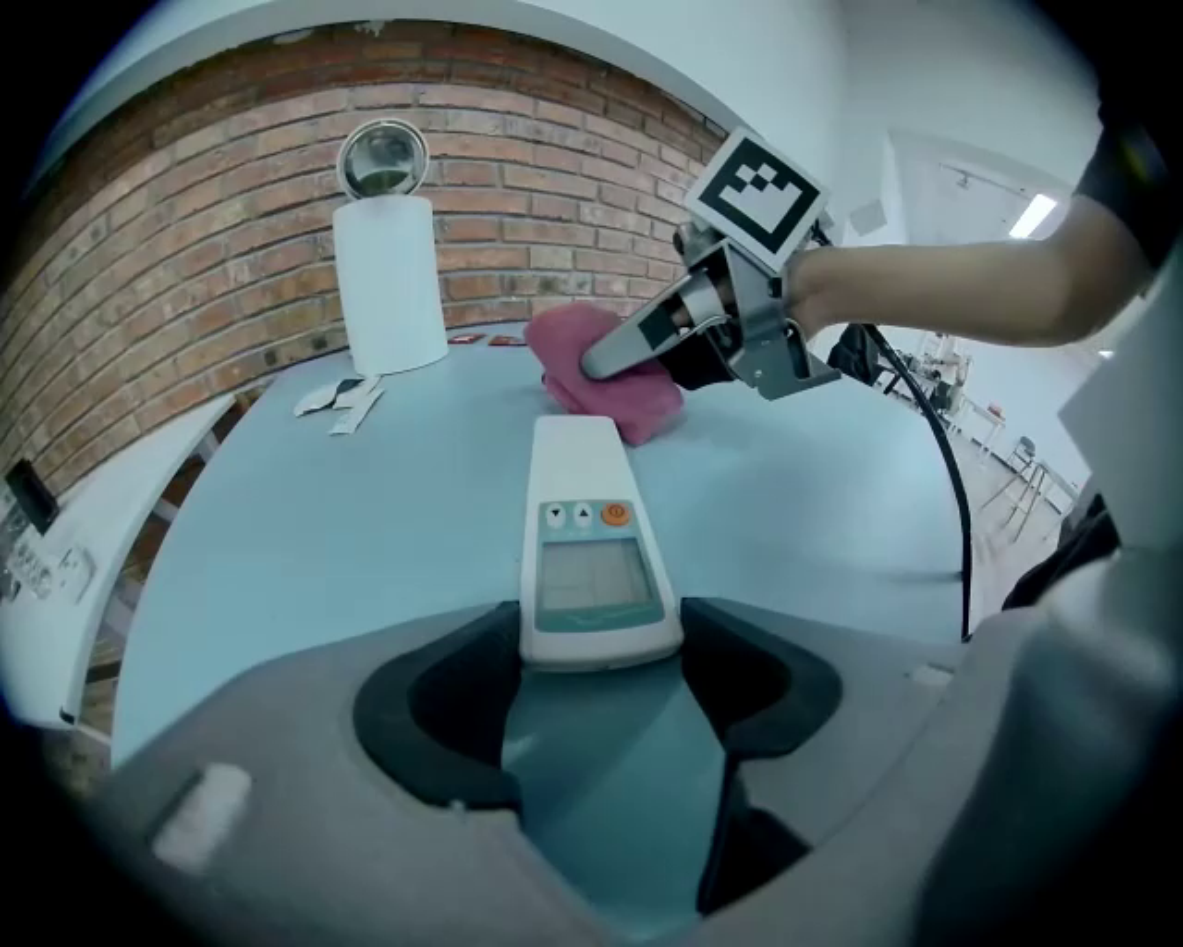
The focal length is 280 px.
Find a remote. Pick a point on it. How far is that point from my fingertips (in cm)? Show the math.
Where the fingertips would meet: pixel (614, 591), depth ≈ 11.0 cm
Remote: pixel (588, 539), depth ≈ 11.2 cm
Forward = object depth − fingertip depth = 11.2 − 11.0 = 0.2 cm
Right of the fingertips ≈ -1.1 cm
Down from the fingertips ≈ -2.2 cm
Distance = √(forward² + right² + down²) = √(0.2² + (-1.1)² + (-2.2)²) = 2.5 cm
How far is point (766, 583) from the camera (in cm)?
11.4
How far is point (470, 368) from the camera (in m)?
0.319
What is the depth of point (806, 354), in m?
0.154
